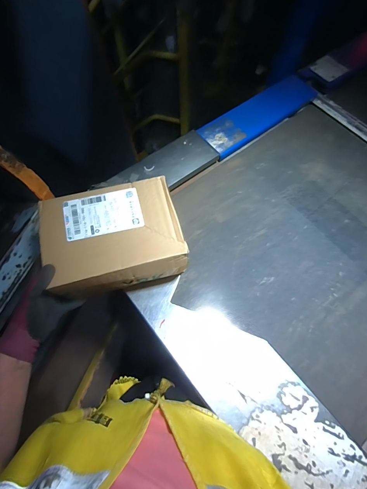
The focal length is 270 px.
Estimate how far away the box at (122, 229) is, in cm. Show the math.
Opposite edges: (40, 253), (180, 224)
Physical size ≈ 26.1 cm
Apparent size = sqrt((180 - 40)^2 + (253 - 224)^2) = 143 px
Distance = focal length * physical size / apparent size = 270 * 26.1 / 143 = 49.3 cm
